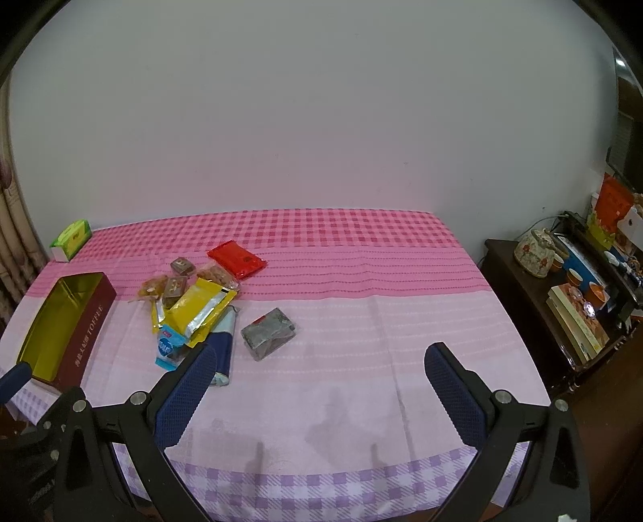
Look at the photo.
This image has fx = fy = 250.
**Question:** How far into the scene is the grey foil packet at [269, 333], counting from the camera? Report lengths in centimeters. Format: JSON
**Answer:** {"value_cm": 28.5}

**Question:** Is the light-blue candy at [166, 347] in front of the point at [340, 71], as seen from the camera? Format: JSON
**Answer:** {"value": true}

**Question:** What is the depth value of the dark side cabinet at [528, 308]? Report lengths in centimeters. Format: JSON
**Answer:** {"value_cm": 46.1}

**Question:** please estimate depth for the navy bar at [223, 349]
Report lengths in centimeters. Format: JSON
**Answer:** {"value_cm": 27.6}

